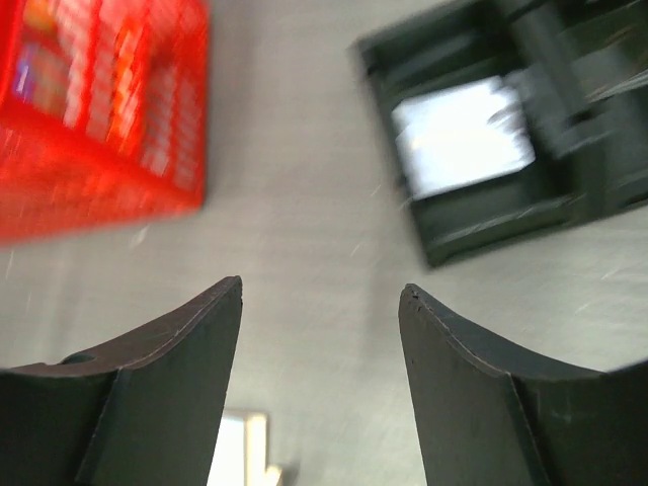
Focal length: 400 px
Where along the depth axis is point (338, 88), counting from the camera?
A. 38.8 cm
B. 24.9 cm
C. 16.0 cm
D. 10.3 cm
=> A. 38.8 cm
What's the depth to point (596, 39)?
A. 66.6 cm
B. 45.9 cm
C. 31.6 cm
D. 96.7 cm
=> C. 31.6 cm
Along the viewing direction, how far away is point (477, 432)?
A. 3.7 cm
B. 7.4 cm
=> B. 7.4 cm
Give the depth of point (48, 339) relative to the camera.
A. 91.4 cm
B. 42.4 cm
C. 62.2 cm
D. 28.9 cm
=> B. 42.4 cm
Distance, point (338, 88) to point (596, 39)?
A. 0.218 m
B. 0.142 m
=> A. 0.218 m
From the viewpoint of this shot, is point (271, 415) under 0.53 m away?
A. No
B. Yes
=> B. Yes
